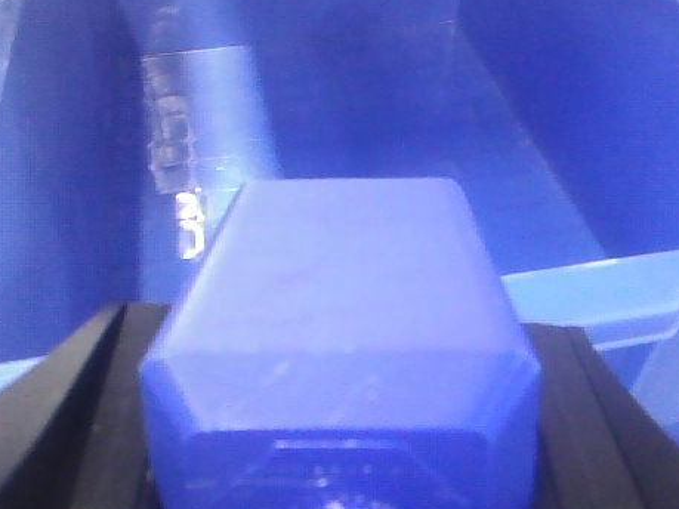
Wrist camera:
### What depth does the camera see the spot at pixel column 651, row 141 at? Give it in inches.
15.6 in

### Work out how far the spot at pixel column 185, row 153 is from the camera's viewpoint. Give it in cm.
53.7 cm

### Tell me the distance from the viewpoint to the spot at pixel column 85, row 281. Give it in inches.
15.6 in

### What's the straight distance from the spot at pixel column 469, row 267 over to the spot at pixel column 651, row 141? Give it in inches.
13.3 in

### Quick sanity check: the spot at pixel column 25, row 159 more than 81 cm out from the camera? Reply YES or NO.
NO

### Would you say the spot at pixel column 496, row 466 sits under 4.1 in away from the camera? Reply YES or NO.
YES

